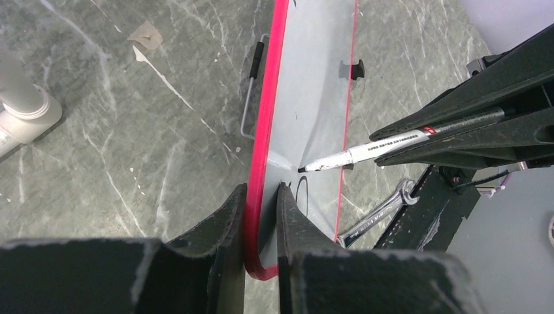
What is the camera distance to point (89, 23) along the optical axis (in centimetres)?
31.8

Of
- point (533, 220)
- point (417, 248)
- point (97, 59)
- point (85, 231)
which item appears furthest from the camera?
point (533, 220)

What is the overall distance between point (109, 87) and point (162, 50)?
7.8 centimetres

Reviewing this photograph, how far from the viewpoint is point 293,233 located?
0.084 metres

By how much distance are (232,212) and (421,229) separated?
0.470 m

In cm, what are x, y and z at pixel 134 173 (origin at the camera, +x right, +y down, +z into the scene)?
(-16.1, 1.7, 32.0)

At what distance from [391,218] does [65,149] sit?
1.501ft

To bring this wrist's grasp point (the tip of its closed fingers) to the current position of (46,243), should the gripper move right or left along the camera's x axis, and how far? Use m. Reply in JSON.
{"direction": "left", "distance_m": 0.023}

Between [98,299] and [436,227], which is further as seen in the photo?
[436,227]

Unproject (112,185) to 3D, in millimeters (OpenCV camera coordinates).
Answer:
(-181, 30, 311)

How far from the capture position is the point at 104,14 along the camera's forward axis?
32.5cm

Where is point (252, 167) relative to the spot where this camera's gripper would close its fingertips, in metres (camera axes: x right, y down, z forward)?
(-0.004, -0.014, -0.029)

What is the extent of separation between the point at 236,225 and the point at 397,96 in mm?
482

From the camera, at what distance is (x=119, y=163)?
1.034ft

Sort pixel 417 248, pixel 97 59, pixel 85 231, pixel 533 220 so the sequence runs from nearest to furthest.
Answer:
pixel 85 231, pixel 97 59, pixel 417 248, pixel 533 220

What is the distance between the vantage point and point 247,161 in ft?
1.231

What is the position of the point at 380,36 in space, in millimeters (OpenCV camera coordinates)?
(185, -217, 497)

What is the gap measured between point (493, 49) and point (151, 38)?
747 mm

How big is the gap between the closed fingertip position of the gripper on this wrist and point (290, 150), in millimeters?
28

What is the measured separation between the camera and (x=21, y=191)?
27.9cm

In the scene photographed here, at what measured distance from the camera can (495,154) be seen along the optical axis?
0.537 ft

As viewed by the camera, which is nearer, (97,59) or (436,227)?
(97,59)

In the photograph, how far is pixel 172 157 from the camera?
33.8 cm

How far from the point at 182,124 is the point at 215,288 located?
31.1 centimetres

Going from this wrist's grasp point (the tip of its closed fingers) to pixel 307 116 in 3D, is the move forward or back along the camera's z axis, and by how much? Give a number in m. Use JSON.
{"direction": "forward", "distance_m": 0.038}

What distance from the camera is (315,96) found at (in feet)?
0.665

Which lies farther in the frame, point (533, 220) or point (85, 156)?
point (533, 220)
